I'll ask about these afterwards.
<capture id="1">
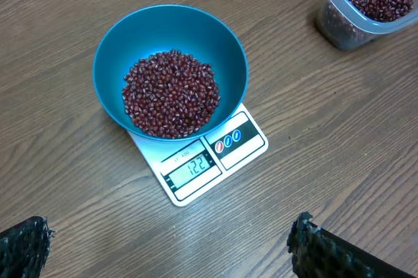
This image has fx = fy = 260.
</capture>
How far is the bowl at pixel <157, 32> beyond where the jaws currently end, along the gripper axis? Around 284 mm forward.
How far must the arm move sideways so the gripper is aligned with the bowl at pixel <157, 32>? Maybe 20 mm to the left.
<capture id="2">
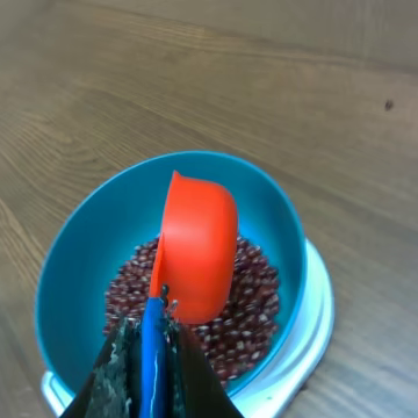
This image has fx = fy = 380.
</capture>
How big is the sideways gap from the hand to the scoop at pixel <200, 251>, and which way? Close to 13 mm to the right.
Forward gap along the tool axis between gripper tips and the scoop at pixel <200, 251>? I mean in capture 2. Close to 46 mm.
